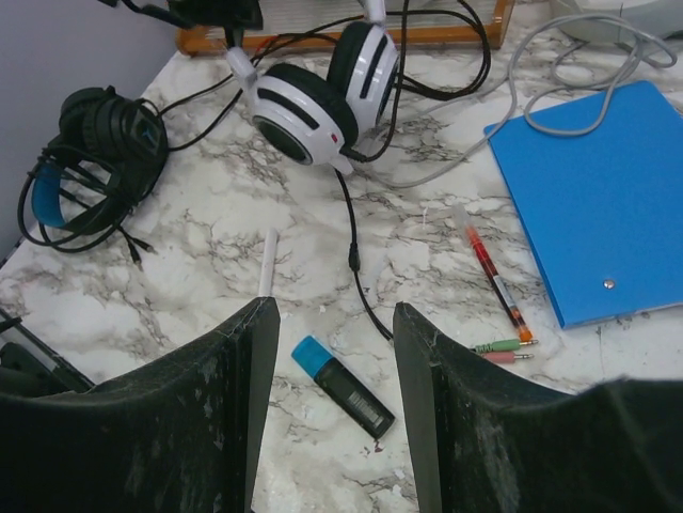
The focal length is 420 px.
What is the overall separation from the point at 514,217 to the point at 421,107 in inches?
7.11

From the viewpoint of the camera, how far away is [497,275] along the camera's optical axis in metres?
0.36

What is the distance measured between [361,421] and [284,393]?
0.08m

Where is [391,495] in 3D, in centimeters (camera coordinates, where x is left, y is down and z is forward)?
(-3.5, 18.0, 31.7)

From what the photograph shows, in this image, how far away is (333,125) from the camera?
0.35 metres

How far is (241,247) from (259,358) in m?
0.35

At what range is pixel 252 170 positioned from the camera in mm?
520

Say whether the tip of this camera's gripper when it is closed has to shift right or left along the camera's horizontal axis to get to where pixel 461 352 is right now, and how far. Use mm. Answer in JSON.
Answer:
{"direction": "right", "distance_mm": 33}

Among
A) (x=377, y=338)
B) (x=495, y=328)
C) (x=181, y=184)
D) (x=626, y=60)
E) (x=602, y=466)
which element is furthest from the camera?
(x=181, y=184)

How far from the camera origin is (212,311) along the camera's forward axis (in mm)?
443

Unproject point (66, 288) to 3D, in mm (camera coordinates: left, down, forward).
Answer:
(355, 36, 528)

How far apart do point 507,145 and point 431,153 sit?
0.251ft

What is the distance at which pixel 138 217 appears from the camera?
54.6 centimetres

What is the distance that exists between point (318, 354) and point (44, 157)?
0.49 meters

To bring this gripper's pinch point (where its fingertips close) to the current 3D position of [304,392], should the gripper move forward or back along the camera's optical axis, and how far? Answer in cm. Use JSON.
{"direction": "forward", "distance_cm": 22.4}

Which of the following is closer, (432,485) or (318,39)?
(432,485)

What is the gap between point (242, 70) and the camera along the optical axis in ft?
1.20

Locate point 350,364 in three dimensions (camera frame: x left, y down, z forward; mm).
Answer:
(-5, 93, 372)

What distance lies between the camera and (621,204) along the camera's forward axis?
0.35m

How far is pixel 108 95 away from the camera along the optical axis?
533 millimetres

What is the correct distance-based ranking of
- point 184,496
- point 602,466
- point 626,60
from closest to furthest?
point 602,466 → point 184,496 → point 626,60

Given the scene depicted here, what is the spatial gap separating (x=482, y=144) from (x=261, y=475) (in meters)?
0.38

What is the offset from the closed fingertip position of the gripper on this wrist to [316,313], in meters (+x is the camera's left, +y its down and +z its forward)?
(0.022, 0.033, 0.255)

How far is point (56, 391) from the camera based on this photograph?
17.67 inches

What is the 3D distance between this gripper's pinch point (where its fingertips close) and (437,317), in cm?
23.7

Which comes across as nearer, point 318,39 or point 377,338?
point 377,338

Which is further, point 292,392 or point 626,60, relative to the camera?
point 626,60
